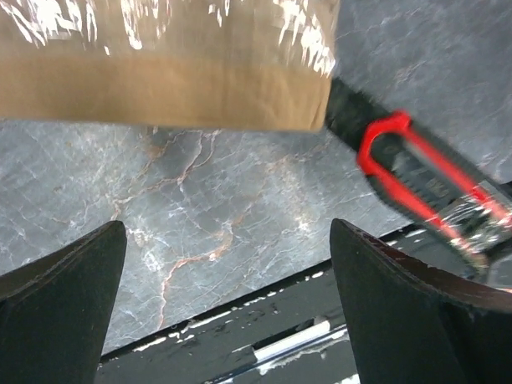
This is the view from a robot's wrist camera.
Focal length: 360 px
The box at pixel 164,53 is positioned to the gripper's left.
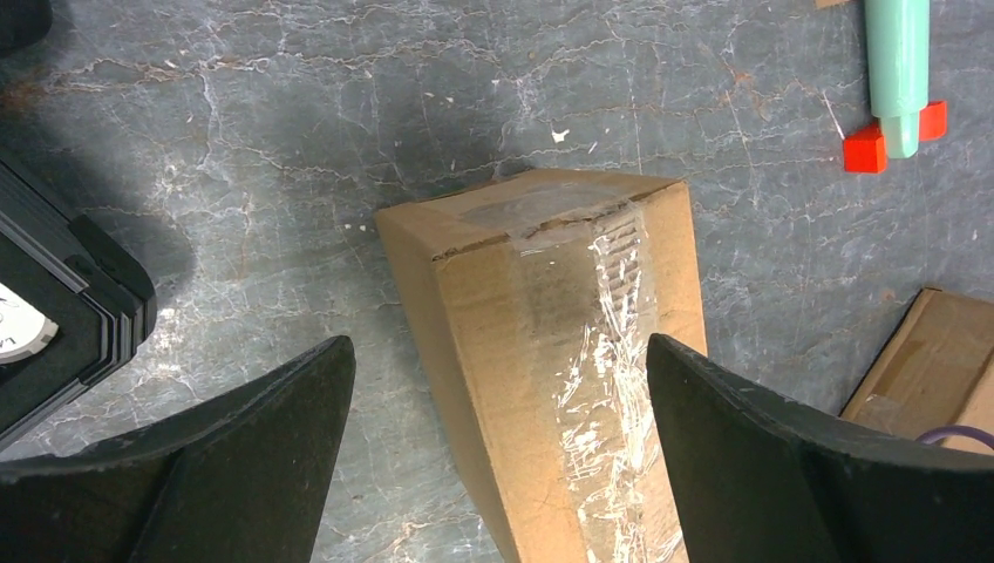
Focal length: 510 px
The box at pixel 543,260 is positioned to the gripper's right.
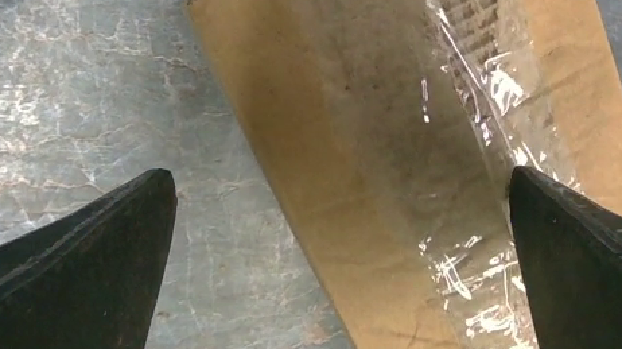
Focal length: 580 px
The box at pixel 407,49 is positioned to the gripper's right.
